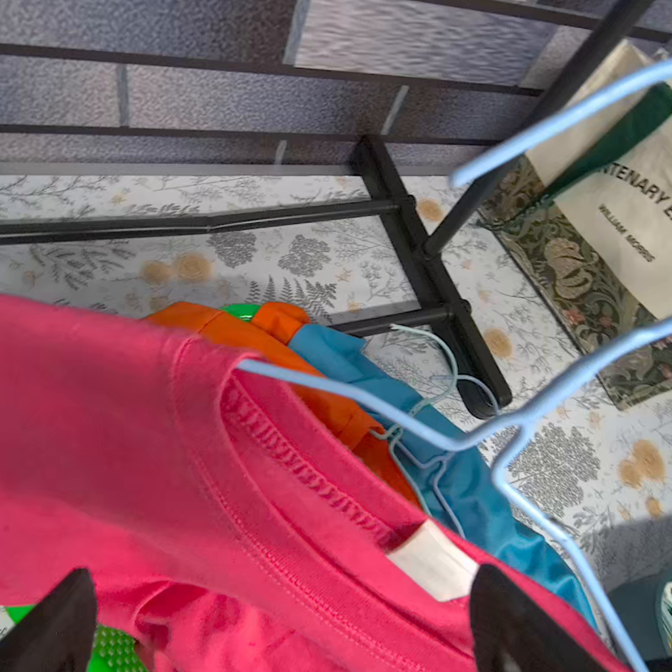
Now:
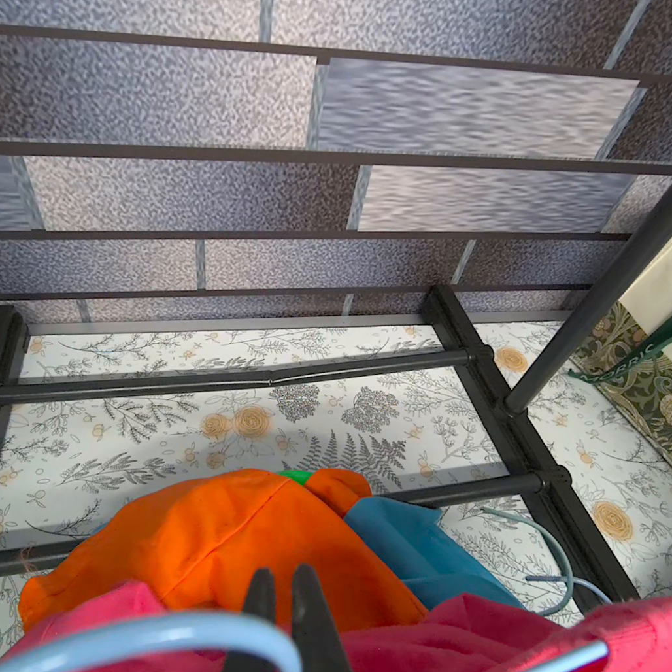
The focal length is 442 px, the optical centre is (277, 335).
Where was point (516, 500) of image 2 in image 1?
[426, 329]
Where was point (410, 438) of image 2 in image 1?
[340, 281]
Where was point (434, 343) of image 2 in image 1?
[363, 193]
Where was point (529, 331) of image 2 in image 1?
[446, 184]
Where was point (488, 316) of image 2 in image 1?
[412, 169]
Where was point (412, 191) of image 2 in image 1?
[353, 22]
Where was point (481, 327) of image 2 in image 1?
[406, 179]
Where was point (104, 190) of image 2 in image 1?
out of view
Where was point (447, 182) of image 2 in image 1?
[387, 15]
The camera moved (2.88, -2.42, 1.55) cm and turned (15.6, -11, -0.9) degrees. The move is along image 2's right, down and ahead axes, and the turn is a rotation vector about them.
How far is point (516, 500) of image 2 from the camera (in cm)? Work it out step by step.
In image 1: (426, 329)
Lens distortion: small, but non-square pixels can throw off triangulation
Estimated depth ≈ 45.7 cm
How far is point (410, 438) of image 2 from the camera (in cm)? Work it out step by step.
In image 1: (340, 281)
Lens distortion: small, but non-square pixels can throw off triangulation
Estimated depth ≈ 49.4 cm
